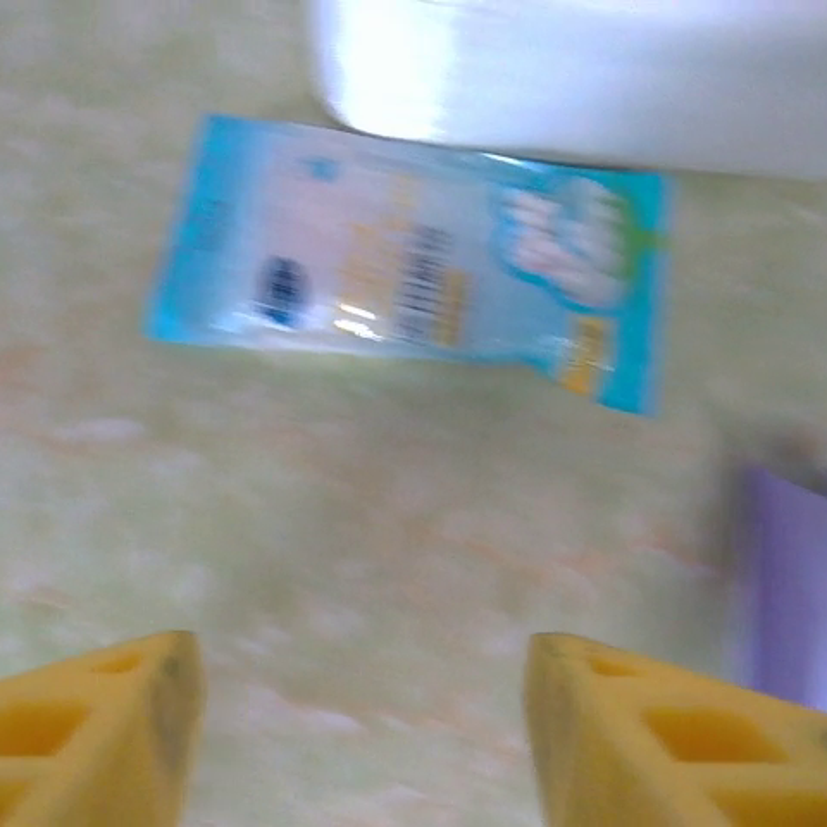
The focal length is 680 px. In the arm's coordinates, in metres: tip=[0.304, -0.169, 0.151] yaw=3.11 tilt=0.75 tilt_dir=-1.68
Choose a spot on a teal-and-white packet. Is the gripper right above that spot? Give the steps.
Teal-and-white packet: pixel (407, 285)
Spot straight below the gripper: (335, 597)
Error right in the image ≈ 0.023 m
Error up in the image ≈ 0.104 m
Image right, in the arm's axes = (cos(yaw), sin(yaw)) = (cos(3.11), sin(3.11)) = (-1.000, 0.032)
Image up, in the arm's axes = (-sin(yaw), cos(yaw)) = (-0.032, -1.000)
Move = error right × image right + error up × image up = 0.023 × (-1.000, 0.032) + 0.104 × (-0.032, -1.000) = (-0.026, -0.103) m
New position = tip + move = (0.304, -0.169) + (-0.026, -0.103) = (0.278, -0.272) m
Distance to move = √((-0.026)² + (-0.103)²) = 0.106 m
Lined up (within 0.02 m)? 0.106 ≥ 0.02, so no
